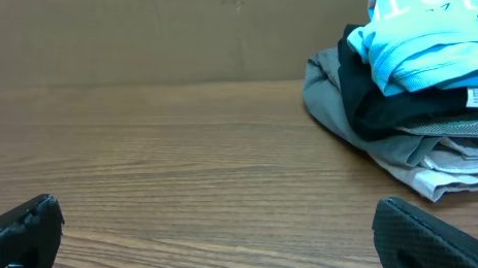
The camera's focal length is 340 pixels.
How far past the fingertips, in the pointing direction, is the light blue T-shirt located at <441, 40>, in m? 0.242 meters along the approach axis.
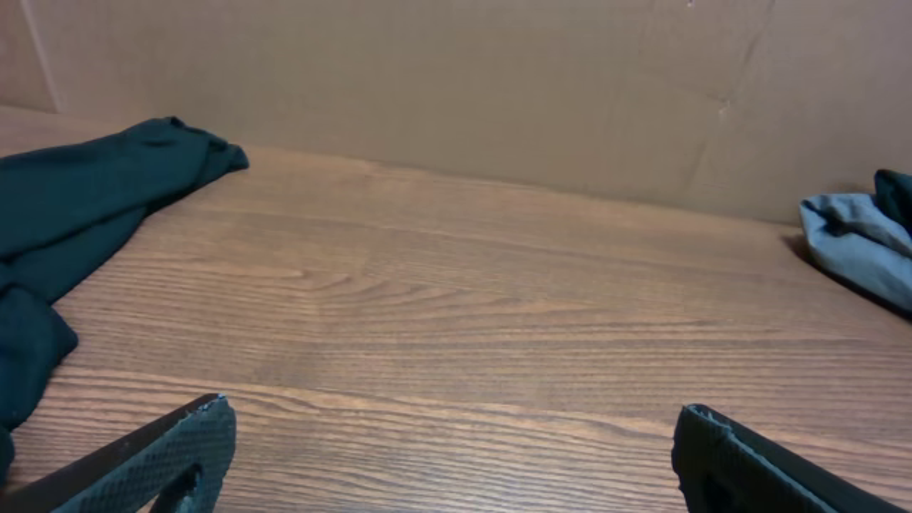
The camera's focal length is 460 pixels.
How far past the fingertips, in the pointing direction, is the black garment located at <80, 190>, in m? 0.294 meters along the approach axis.
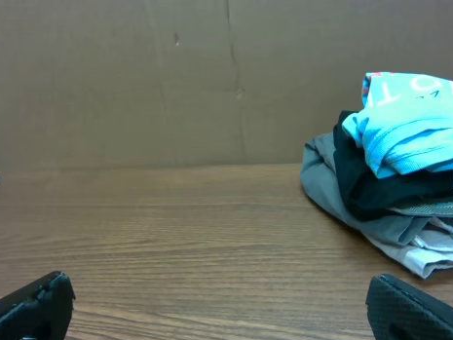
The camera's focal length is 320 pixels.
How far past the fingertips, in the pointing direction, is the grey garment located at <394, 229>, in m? 0.204 meters along the approach axis.
